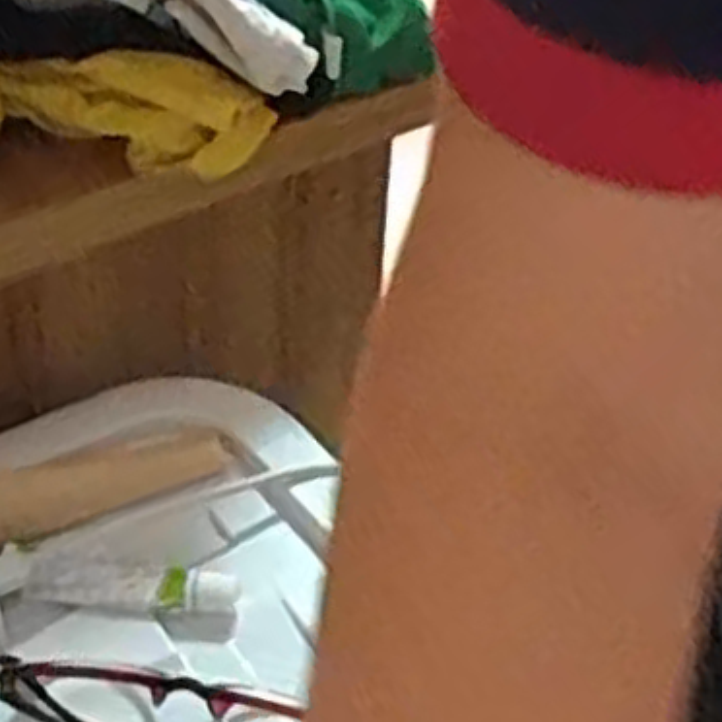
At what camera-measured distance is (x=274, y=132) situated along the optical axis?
0.569 metres

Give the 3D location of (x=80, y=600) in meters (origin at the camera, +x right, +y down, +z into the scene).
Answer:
(-0.109, 0.092, 0.499)

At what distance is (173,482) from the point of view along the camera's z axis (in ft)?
1.795

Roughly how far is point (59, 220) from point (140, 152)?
0.146ft

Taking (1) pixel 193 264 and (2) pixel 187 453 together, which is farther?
(1) pixel 193 264

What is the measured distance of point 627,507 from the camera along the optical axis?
0.908 ft

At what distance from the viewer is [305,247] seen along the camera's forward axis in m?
0.695

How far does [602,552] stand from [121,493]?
302 mm

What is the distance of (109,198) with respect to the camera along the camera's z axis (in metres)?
0.529

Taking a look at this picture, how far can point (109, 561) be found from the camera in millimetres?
510

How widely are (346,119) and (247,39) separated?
0.321 ft

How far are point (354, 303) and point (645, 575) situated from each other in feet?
1.495

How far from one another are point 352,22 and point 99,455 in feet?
0.726

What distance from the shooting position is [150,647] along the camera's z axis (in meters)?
0.494

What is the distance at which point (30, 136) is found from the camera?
0.537 m

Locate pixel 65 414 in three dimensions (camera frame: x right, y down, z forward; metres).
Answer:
(-0.134, 0.024, 0.573)

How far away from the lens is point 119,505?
53.9cm

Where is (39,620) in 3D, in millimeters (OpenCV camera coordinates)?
(-125, 100, 498)

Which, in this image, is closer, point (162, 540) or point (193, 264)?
point (162, 540)
